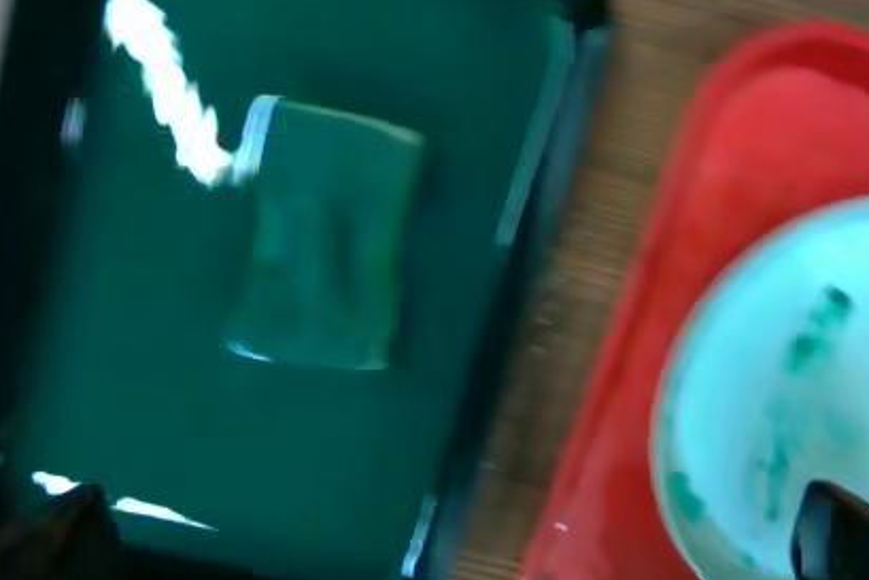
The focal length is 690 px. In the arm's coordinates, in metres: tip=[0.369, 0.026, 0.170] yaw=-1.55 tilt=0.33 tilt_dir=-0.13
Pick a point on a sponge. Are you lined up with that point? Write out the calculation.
Sponge: pixel (321, 234)
Going straight down, the gripper lands at: (432, 305)
Offset right in the image ≈ -0.039 m
Offset up in the image ≈ 0.030 m
Image right, in the arm's axes = (cos(yaw), sin(yaw)) = (cos(-1.55), sin(-1.55)) = (0.021, -1.000)
Image up, in the arm's axes = (-sin(yaw), cos(yaw)) = (1.000, 0.021)
Move = offset right · image right + offset up · image up = -0.039 · (0.021, -1.000) + 0.030 · (1.000, 0.021) = (0.029, 0.040) m
Goal = tip + move = (0.369, 0.026) + (0.029, 0.040) = (0.398, 0.066) m
Distance to move = √(0.029² + 0.040²) = 0.049 m
Lined up (within 0.02 m)? 0.049 ≥ 0.02, so no
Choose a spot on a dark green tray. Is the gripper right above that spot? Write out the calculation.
Dark green tray: pixel (77, 362)
Going straight down, the gripper lands at: (432, 305)
Offset right in the image ≈ -0.139 m
Offset up in the image ≈ -0.022 m
Image right, in the arm's axes = (cos(yaw), sin(yaw)) = (cos(-1.55), sin(-1.55)) = (0.021, -1.000)
Image up, in the arm's axes = (-sin(yaw), cos(yaw)) = (1.000, 0.021)
Move = offset right · image right + offset up · image up = -0.139 · (0.021, -1.000) + (-0.022) · (1.000, 0.021) = (-0.025, 0.139) m
Goal = tip + move = (0.369, 0.026) + (-0.025, 0.139) = (0.344, 0.165) m
Distance to move = √((-0.025)² + 0.139²) = 0.141 m
Lined up (within 0.02 m)? 0.141 ≥ 0.02, so no
